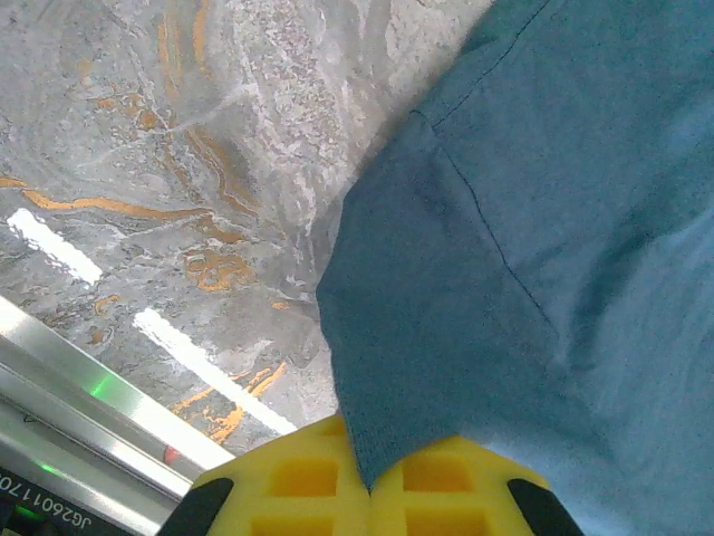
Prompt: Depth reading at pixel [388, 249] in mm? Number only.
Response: 161

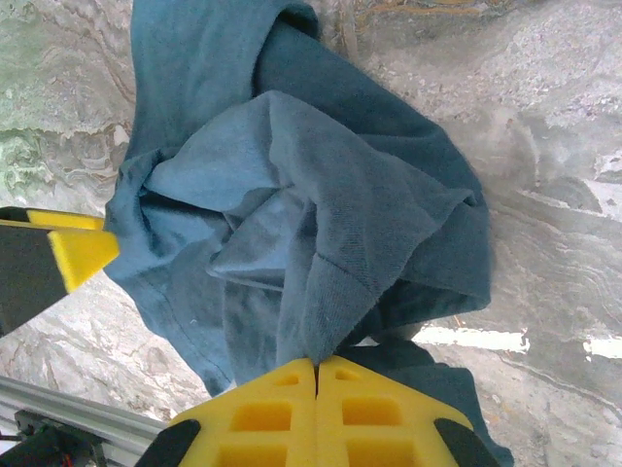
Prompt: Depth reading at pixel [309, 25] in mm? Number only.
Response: 228

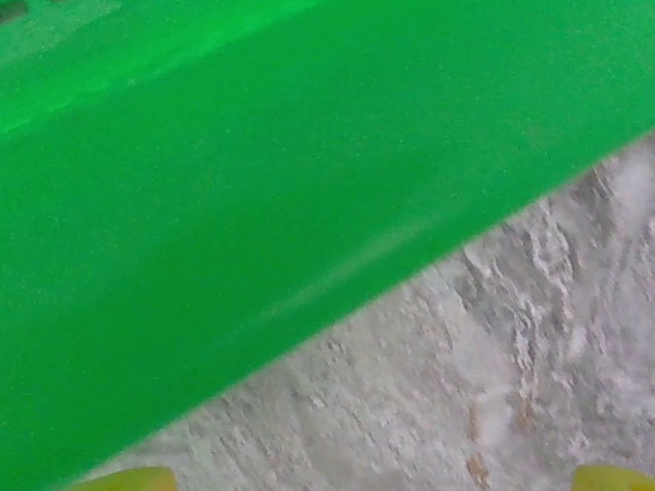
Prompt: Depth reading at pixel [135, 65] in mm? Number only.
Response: 86

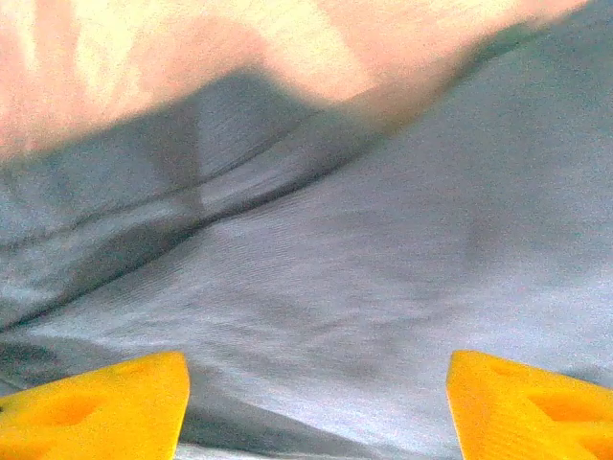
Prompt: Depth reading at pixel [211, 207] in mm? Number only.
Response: 107

